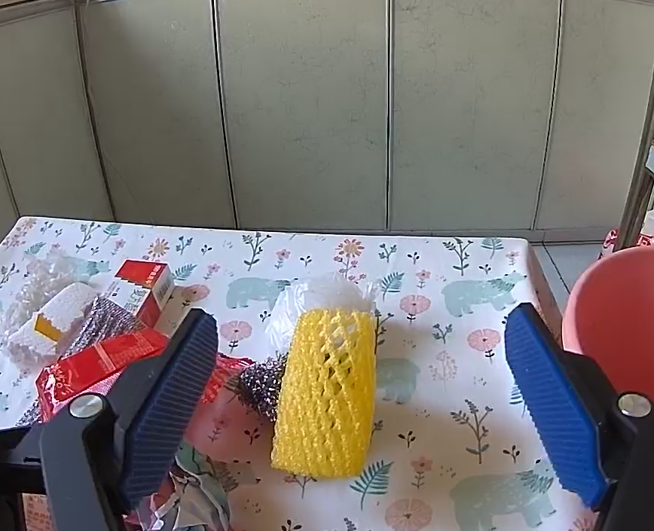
[request] Looking at this photo, what's the depth of the spot at pixel <182, 398> (centimetres)? Round it. Leave out the unit.
[reply] 9
[request] Depth estimate for the spot at pixel <222, 59>, please. (in centimetres) Round it. Leave out the unit.
[reply] 97
[request] Which one is more distant from the lens: the spot at pixel <304, 490> or the spot at pixel <533, 69>?
[reply] spot at pixel <533, 69>
[request] Looking at this photo, what's the depth of the spot at pixel <264, 115> (centimetres)? Round it. Leave out the unit.
[reply] 104
